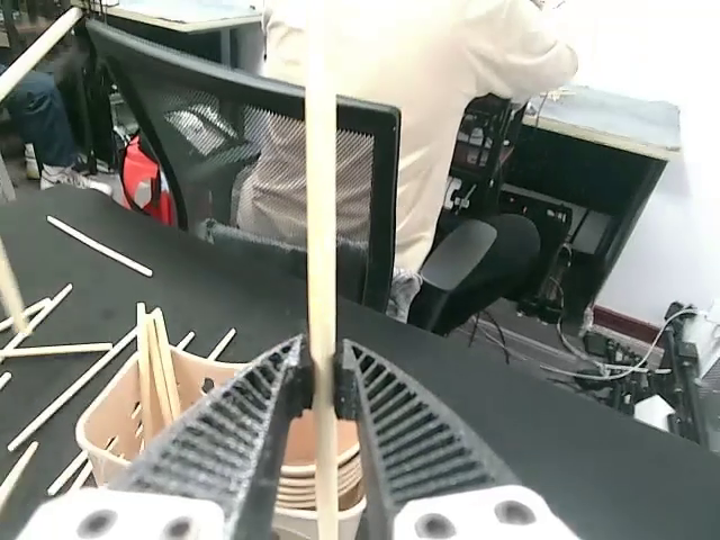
Depth estimate for the basket near x=118, y=422, please.
a. 28 cm
b. 16 cm
-> a. 28 cm
Depth estimate for the point at x=609, y=297, please.
a. 174 cm
b. 460 cm
c. 283 cm
-> a. 174 cm
Depth estimate for the point at x=290, y=239, please.
a. 75 cm
b. 151 cm
-> a. 75 cm
Depth estimate for the point at x=88, y=197, please.
a. 71 cm
b. 41 cm
-> a. 71 cm
Depth estimate for the point at x=99, y=515, please.
a. 21 cm
b. 7 cm
c. 12 cm
-> b. 7 cm
Depth estimate for the point at x=99, y=163, please.
a. 325 cm
b. 211 cm
-> b. 211 cm
